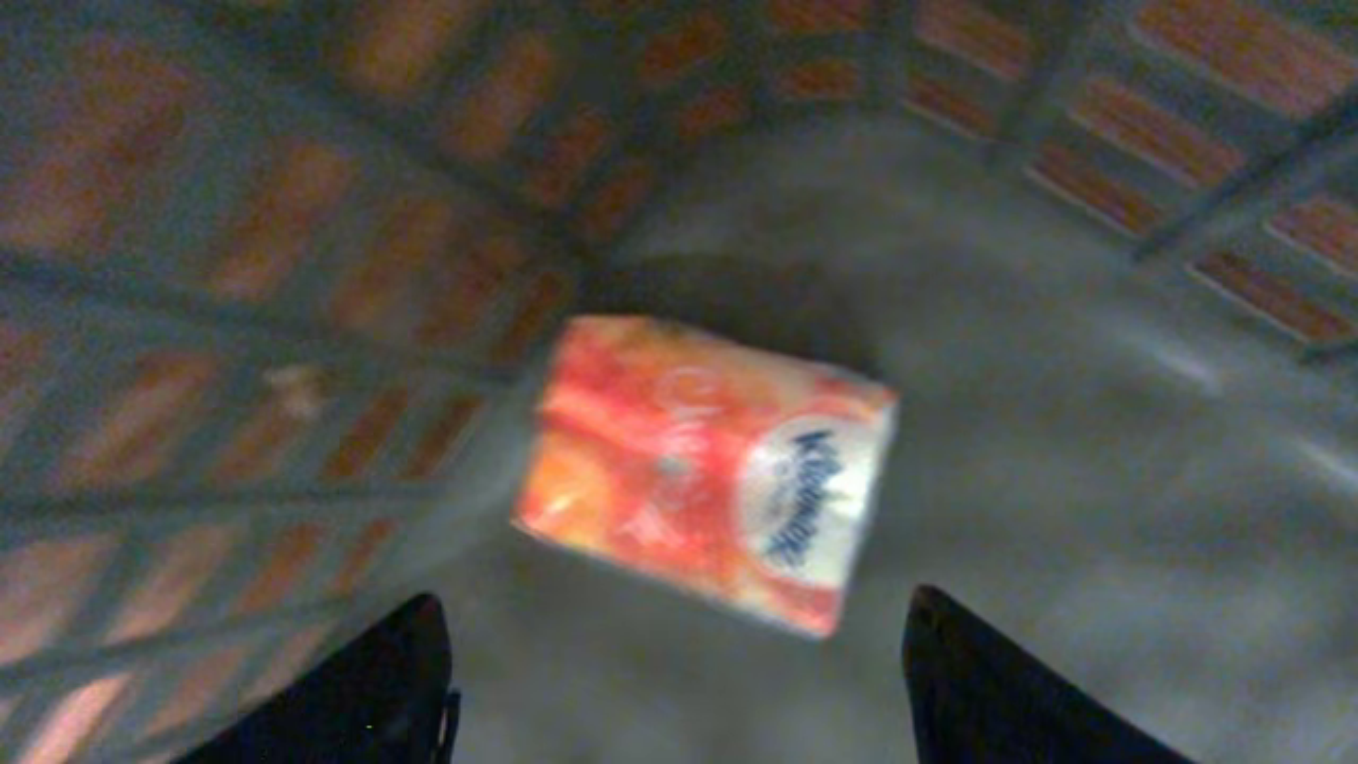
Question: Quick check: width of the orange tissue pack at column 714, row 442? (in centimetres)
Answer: About 7.4 centimetres across.

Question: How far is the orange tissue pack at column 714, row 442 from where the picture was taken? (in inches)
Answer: Estimated at 5.8 inches.

